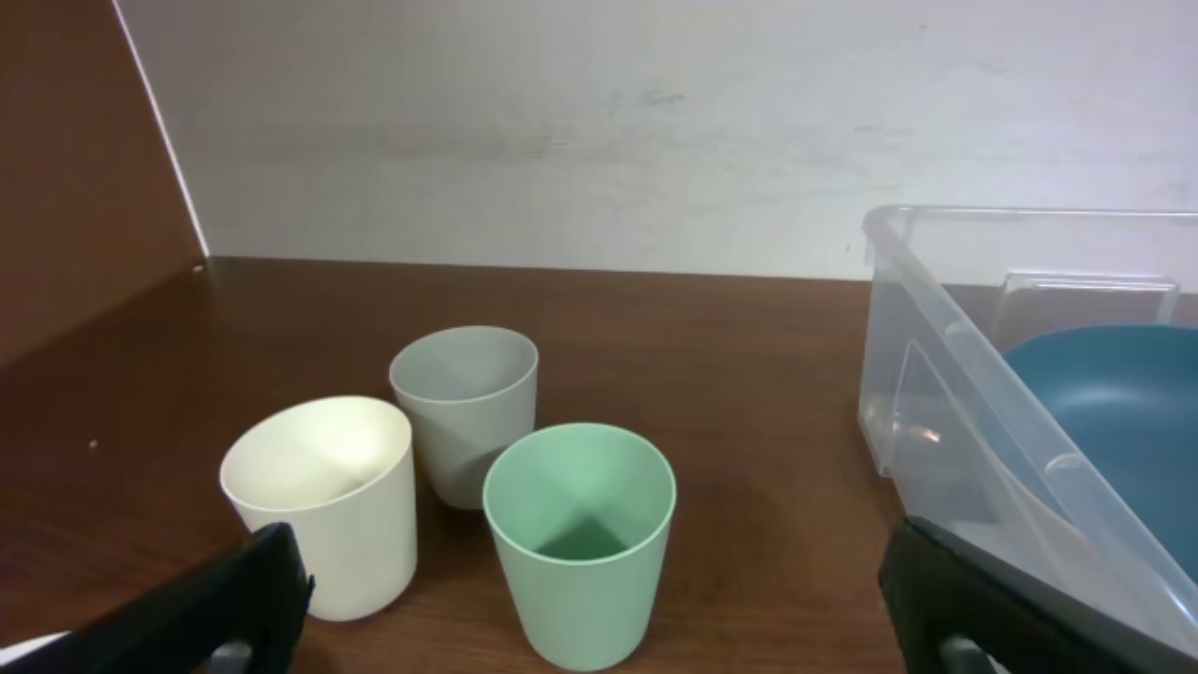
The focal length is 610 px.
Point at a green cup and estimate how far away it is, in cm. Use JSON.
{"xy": [581, 493], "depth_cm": 28.8}
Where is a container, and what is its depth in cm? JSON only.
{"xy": [996, 278], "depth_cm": 37.1}
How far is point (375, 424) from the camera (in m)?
0.292
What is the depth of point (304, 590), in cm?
9.6
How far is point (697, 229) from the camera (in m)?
0.609
